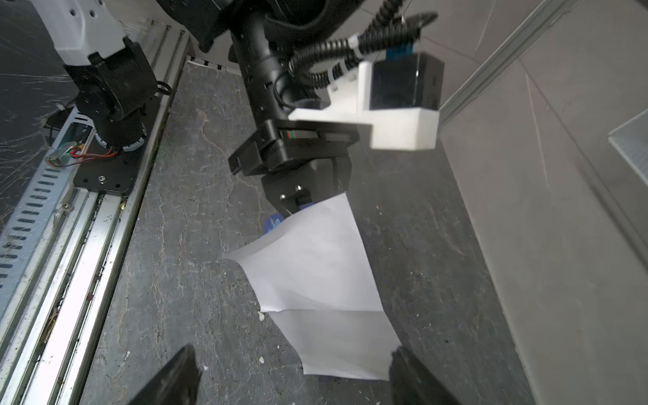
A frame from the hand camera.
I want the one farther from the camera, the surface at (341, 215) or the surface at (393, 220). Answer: the surface at (393, 220)
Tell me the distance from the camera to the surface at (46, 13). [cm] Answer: about 24.6 centimetres
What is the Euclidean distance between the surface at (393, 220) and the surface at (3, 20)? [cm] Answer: about 79.3 centimetres
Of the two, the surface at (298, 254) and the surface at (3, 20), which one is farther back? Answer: the surface at (3, 20)
